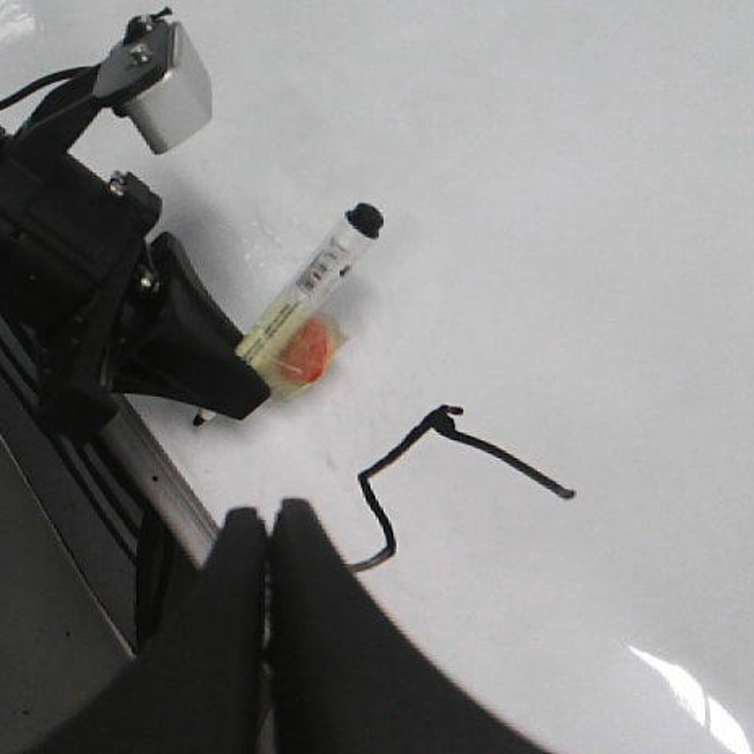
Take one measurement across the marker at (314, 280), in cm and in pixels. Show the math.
True span ≈ 8.2 cm
Endpoints: (254, 367), (368, 205)
Span in pixels = √((368 - 254)² + (367 - 205)²) = 198 px
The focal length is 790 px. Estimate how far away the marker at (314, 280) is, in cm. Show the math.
Depth = focal length · true span / span in pixels = 790 · 8.2 / 198 = 32.7 cm
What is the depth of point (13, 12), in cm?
51.1
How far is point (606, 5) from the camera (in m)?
0.31
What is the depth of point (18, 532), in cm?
134.6
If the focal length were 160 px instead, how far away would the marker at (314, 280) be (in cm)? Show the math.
Depth = focal length · true span / span in pixels = 160 · 8.2 / 198 = 6.6 cm
